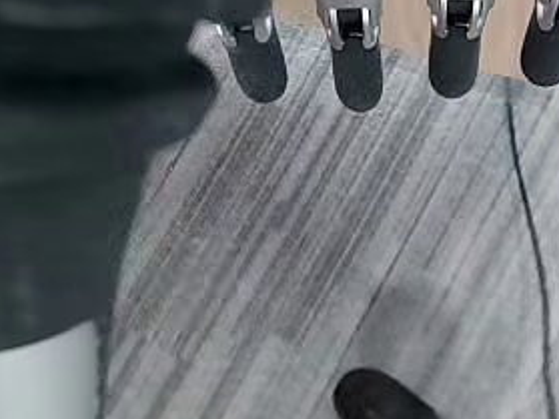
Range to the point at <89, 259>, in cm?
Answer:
6.7
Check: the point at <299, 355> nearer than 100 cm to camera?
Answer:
Yes
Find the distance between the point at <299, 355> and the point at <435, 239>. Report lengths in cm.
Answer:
18.2
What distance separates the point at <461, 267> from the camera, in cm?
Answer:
62.0
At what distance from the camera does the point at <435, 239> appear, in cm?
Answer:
63.1
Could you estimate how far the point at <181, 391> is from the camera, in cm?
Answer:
65.1
